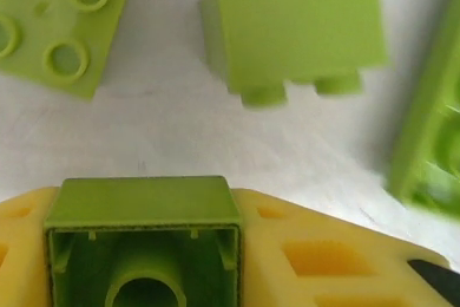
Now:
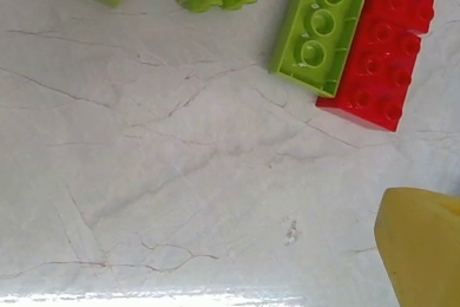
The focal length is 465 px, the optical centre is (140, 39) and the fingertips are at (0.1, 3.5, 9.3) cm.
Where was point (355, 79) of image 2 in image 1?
out of view
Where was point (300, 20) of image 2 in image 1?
[450, 91]
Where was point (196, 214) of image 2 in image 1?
out of view
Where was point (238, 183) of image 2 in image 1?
out of view
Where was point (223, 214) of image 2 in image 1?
out of view
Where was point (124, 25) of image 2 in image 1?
[116, 115]
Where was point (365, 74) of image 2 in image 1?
out of view
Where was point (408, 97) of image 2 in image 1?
out of view
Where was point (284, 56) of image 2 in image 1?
[416, 165]
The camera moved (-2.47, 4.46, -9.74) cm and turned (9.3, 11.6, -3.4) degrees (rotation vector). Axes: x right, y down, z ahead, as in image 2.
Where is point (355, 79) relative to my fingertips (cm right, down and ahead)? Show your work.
Same point in image 1: out of view, so can't triangulate
Estimated depth ≈ 21.1 cm
Right of the camera = (x - centre x) * depth / focal length = (355 - 140) * 21.1 / 465 = 9.8 cm
Down from the camera = (y - centre y) * depth / focal length = (79 - 39) * 21.1 / 465 = 1.8 cm
From the fingertips = (right, down, depth) - fingertips = (9.8, 1.8, 21.1) - (0.1, 3.5, 9.3) = (9.7, -1.7, 11.8) cm
Is that point where the fingertips would close? no
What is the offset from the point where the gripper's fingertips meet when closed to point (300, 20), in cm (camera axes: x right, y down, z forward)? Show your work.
Same point in image 1: (450, 91)
Lens distortion: small
Corrected for the turn = (450, 91) rotated by (-9.3, -11.6, 3.4) degrees = (331, 175)
Parallax in y = 175 - 20 = 155 px
Pixels from centre = 175 - 39 = 136 px
Depth = (focal length * move down - pixels from centre * move ahead) / parallax = (465 * 4.46 - 136 * (-9.74)) / 155 = (2073.9 - (-1324.64)) / 155 = 3398.54 / 155 = 21.9 cm
Right of the camera = (x - centre x) * depth / focal length = (300 - 140) * 21.9 / 465 = 7.5 cm
Down from the camera = (y - centre y) * depth / focal length = (20 - 39) * 21.9 / 465 = -0.9 cm
From the fingertips = (right, down, depth) - fingertips = (7.5, -0.9, 21.9) - (0.1, 3.5, 9.3) = (7.4, -4.4, 12.6) cm
Is that point where the fingertips would close? no
